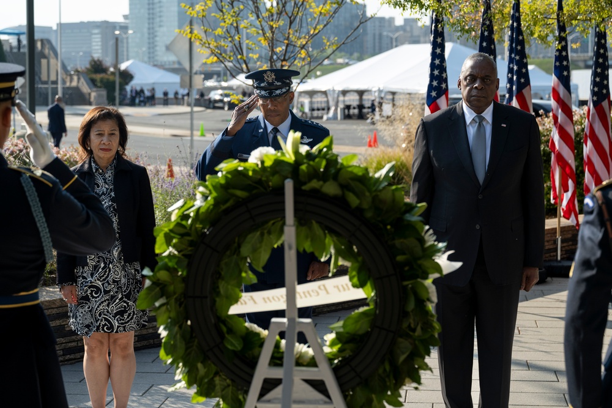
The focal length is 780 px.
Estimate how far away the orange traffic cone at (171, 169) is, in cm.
894.5
